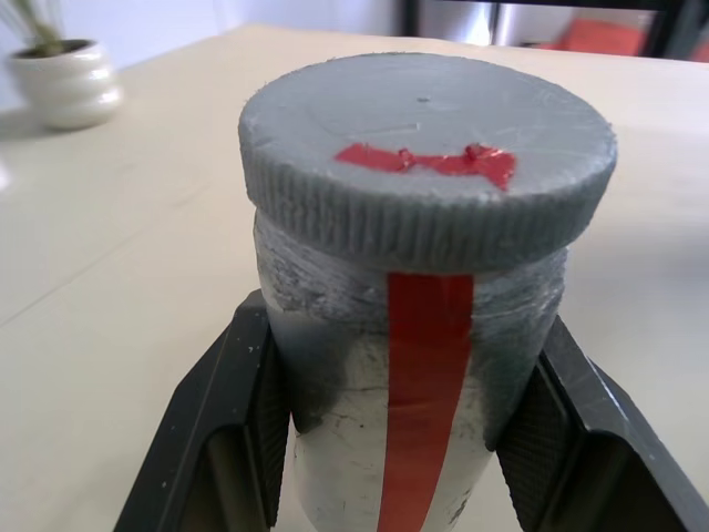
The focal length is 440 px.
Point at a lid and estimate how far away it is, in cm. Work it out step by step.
Location: (427, 155)
Opposite edges: (241, 151), (609, 175)
Size in the image = √((609 - 241)² + (175 - 151)²) = 369 px
Physical size ≈ 4.7 cm
Depth = focal length × physical size / size in the image = 440 × 4.7 / 369 = 5.6 cm
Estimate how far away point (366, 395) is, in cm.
6.0
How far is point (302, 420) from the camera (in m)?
0.074
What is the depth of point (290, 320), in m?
0.061
